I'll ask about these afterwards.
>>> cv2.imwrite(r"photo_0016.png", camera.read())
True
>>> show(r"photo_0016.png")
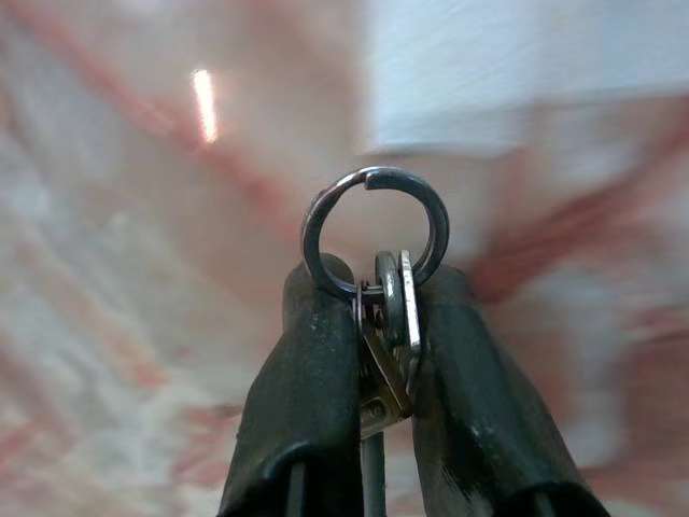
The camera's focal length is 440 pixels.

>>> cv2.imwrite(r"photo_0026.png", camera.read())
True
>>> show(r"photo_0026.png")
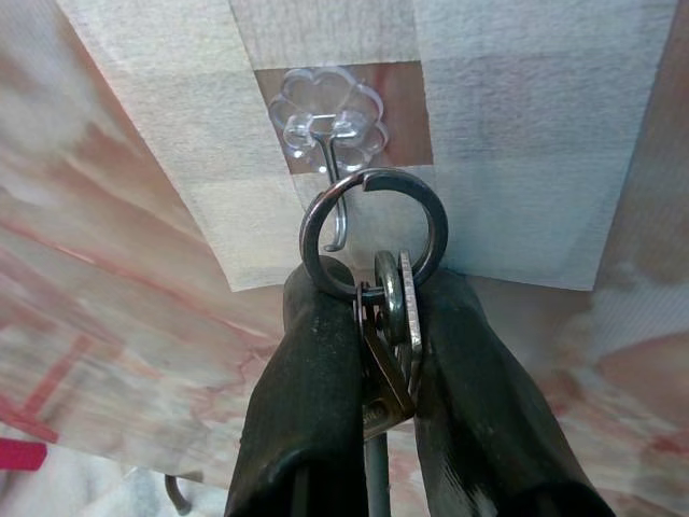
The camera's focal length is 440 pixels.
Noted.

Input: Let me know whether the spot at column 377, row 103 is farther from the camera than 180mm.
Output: no
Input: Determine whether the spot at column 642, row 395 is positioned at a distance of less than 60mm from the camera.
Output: no
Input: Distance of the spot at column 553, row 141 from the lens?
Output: Depth: 69mm.
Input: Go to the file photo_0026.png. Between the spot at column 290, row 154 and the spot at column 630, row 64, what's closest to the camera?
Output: That would be the spot at column 630, row 64.
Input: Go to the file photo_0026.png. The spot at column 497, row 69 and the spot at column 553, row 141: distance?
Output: Roughly 15mm in a straight line.
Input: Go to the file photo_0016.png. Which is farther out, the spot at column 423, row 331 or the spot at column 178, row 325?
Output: The spot at column 178, row 325 sits farther back.
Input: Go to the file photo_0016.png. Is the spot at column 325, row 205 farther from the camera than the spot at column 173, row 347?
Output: no
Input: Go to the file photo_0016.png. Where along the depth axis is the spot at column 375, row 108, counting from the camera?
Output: Somewhere near 103mm.
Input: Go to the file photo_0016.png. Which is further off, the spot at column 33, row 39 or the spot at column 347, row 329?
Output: The spot at column 33, row 39, I'd say.
